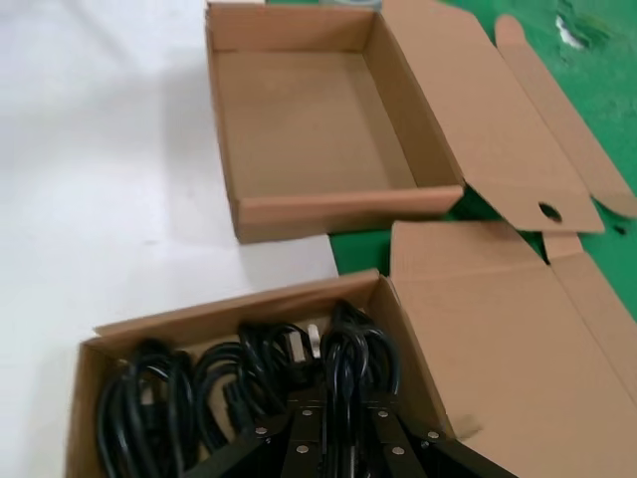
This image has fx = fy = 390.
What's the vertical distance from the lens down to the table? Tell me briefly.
The camera is at 28.8 cm.
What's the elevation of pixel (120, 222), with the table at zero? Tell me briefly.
It's 0.0 cm up.
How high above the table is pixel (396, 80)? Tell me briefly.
Its height is 2.8 cm.
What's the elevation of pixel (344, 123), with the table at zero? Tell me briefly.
Its height is 0.0 cm.
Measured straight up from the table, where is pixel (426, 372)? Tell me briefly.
It's 5.3 cm up.
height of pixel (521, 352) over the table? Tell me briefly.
It's 3.1 cm up.
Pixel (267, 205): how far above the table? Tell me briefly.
Its height is 5.9 cm.
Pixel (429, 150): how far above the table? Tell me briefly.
It's 2.8 cm up.
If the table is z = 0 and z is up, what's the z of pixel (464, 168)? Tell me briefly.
It's 4.7 cm up.
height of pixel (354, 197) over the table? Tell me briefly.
It's 5.4 cm up.
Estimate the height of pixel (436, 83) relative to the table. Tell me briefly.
Its height is 4.1 cm.
